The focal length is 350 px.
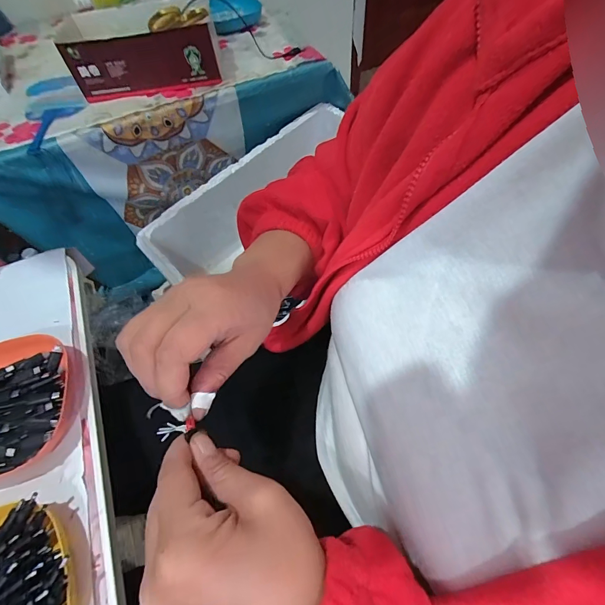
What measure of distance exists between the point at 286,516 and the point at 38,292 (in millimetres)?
430

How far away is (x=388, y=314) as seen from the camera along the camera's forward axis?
23.4 cm

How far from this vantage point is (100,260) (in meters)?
0.779

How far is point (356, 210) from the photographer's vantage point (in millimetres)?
296

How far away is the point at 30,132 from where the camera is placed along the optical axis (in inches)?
23.15

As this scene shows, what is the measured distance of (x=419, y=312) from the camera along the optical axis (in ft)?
0.725

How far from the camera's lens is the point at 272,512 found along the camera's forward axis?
16.9 cm

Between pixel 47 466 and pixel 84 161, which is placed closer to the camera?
pixel 47 466

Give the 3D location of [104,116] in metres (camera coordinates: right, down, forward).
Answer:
(-0.345, -0.324, 0.606)

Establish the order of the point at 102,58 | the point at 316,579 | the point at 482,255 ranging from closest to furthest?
the point at 316,579
the point at 482,255
the point at 102,58

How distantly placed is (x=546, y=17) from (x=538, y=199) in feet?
0.261

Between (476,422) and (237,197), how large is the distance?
688 millimetres

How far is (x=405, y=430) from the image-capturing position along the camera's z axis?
20.9cm

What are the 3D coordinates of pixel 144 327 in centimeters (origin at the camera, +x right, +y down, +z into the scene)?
(-9.4, 1.5, 20.6)

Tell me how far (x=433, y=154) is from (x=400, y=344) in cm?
11.5

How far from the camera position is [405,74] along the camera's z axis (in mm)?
248

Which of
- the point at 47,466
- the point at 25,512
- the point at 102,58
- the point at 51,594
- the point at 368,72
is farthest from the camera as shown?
the point at 368,72

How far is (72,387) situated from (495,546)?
380mm

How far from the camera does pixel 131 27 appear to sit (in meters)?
0.554

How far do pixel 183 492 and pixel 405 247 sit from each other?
0.619 feet

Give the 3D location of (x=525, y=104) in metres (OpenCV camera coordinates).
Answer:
(0.109, -0.097, 0.170)

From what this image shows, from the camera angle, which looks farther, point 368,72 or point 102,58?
point 368,72

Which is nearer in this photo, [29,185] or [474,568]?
[474,568]
